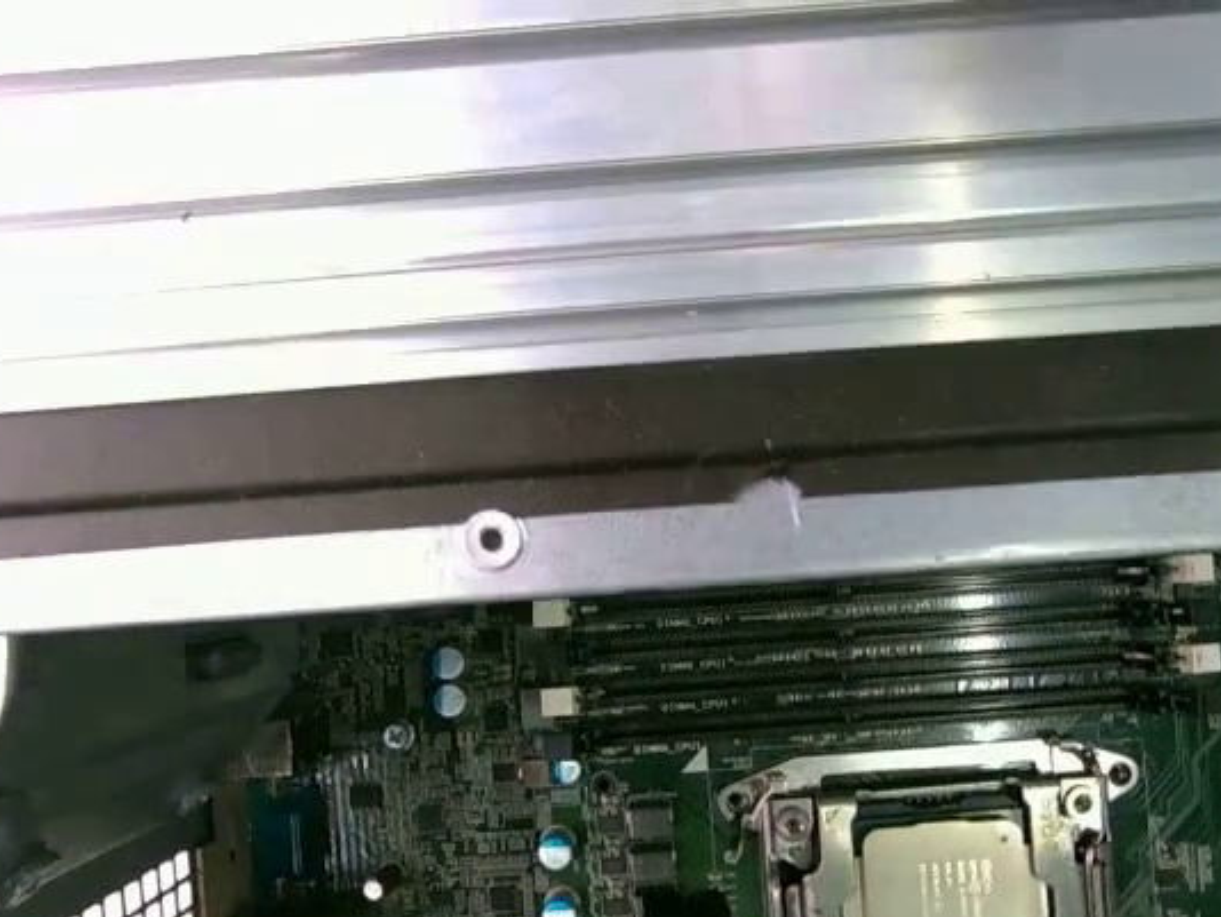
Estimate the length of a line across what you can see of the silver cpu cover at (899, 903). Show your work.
Real size ≈ 8.2 cm
Opposite edges: (769, 913), (1109, 889)
Apparent size = sqrt((1109 - 769)^2 + (913 - 889)^2) = 341 px
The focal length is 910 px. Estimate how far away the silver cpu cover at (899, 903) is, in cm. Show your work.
Distance from the camera = focal length * real size / apparent size = 910 * 8.2 / 341 = 21.9 cm
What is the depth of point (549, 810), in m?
0.22
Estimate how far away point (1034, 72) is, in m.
0.25
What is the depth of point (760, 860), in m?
0.22
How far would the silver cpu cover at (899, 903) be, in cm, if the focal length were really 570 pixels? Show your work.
Distance from the camera = focal length * real size / apparent size = 570 * 8.2 / 341 = 13.7 cm
